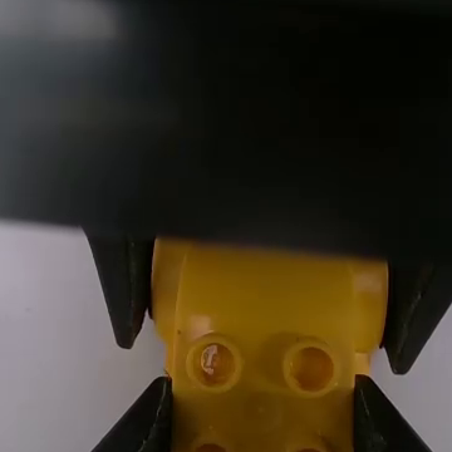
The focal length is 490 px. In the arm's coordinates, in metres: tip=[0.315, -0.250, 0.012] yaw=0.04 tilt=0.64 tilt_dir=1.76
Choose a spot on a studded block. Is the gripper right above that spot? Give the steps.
Studded block: at (264, 426)
Going straight down, the gripper lands at: (251, 401)
Gap right in the image ~ 0.004 m
Gap up in the image ~ -0.001 m
Image right, in the arm's axes = (cos(yaw), sin(yaw)) = (cos(0.04), sin(0.04)) = (0.999, 0.040)
Image up, in the arm's axes = (-sin(yaw), cos(yaw)) = (-0.040, 0.999)
Move = gap right * image right + gap up * image up = 0.004 * (0.999, 0.040) + (-0.001) * (-0.040, 0.999) = (0.004, -0.001) m
Goal = tip + move = (0.315, -0.250) + (0.004, -0.001) = (0.319, -0.251) m
Length of the move = sqrt(0.004**2 + (-0.001)**2) = 0.004 m
Lined up (within 0.02 m)? 0.004 < 0.02, so yes
